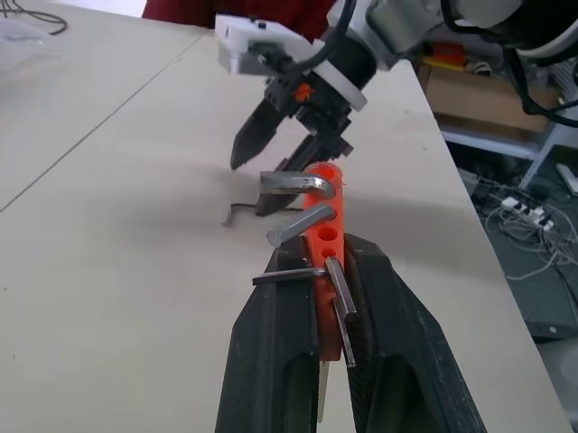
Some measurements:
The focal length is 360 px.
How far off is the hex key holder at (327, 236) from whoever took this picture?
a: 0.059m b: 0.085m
b
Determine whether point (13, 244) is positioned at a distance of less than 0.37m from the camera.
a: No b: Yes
b
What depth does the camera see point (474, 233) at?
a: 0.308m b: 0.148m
a
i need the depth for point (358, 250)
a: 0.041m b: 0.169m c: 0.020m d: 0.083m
d
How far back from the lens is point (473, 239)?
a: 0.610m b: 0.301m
b
